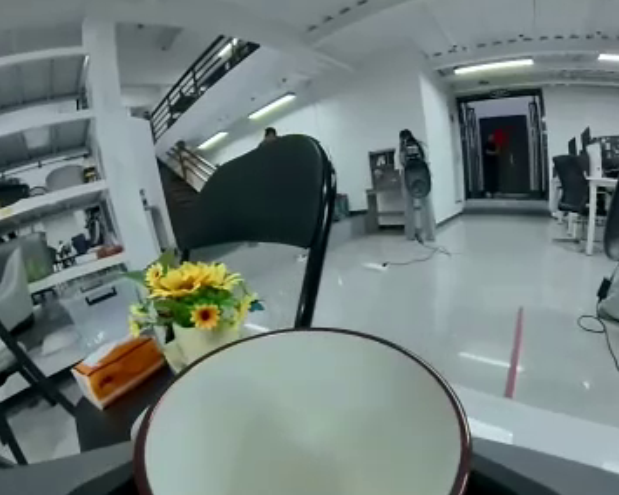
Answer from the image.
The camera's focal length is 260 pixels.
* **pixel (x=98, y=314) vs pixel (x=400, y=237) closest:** pixel (x=98, y=314)
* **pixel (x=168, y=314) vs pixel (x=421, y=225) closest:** pixel (x=168, y=314)
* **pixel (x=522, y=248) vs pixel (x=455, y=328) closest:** pixel (x=455, y=328)
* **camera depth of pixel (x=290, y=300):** 2.0 m
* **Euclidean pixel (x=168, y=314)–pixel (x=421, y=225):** 3.7 m
